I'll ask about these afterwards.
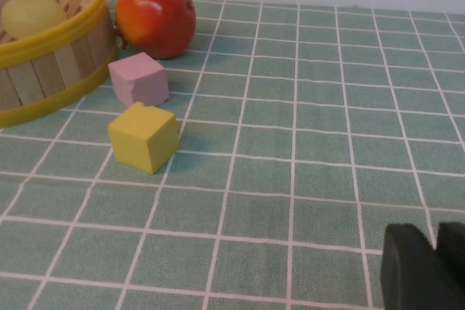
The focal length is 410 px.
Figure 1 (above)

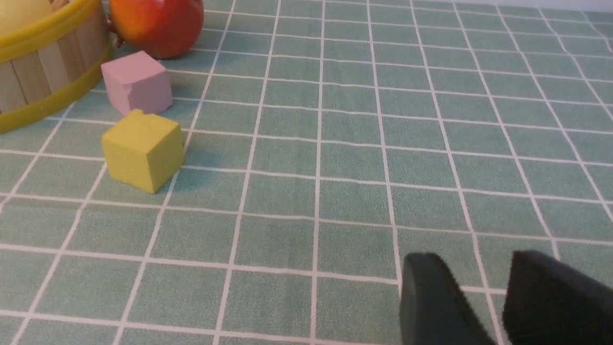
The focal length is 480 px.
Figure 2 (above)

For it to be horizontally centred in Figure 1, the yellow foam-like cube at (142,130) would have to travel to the right.
